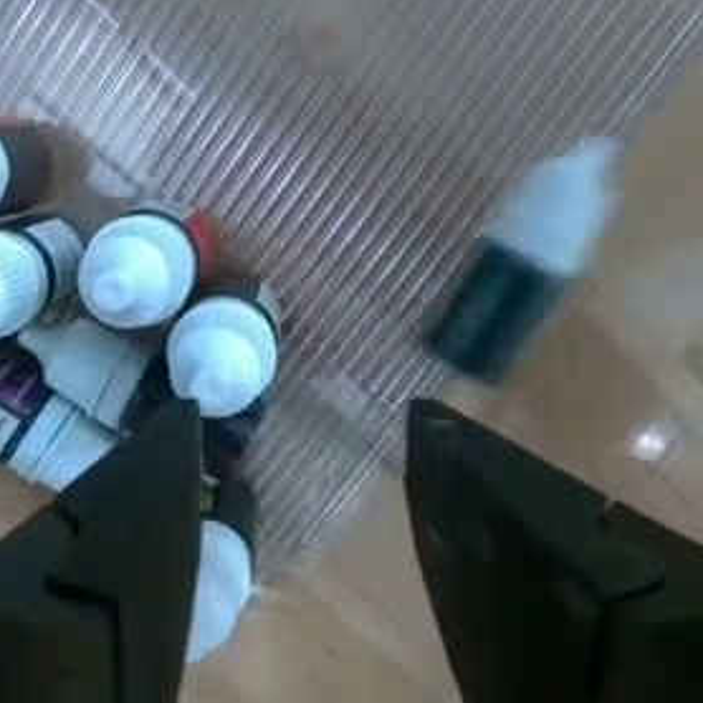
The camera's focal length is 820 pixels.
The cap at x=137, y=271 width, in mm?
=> 18 mm
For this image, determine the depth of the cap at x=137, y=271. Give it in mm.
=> 124 mm
